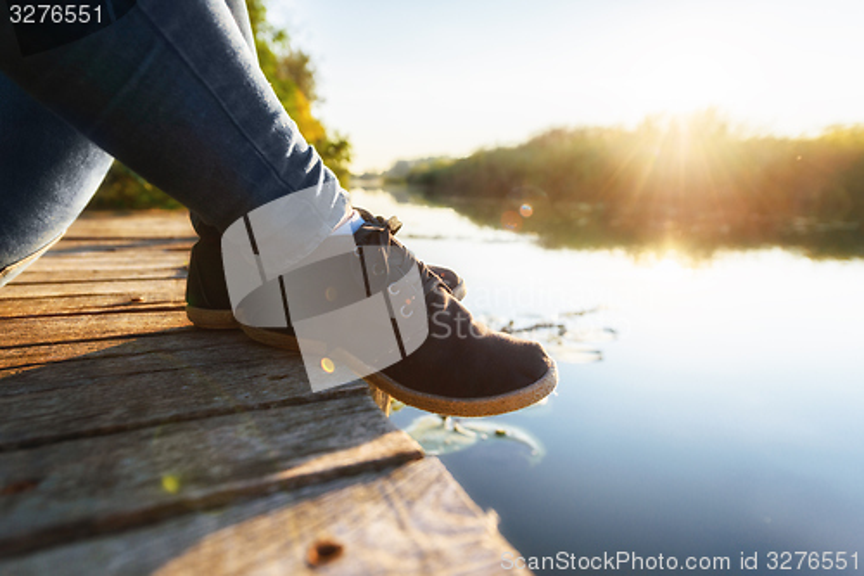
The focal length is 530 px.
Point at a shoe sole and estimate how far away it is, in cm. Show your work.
Position in the image: (434, 402)
Edge pixels: (241, 326), (548, 395)
Span in pixels = √((548 - 241)² + (395 - 326)²) = 315 px
Physical span ≈ 26.0 cm
Depth = focal length × physical span / span in pixels = 530 × 26.0 / 315 = 43.7 cm
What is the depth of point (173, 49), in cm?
33.3
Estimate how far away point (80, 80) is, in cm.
32.4
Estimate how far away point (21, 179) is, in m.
0.460
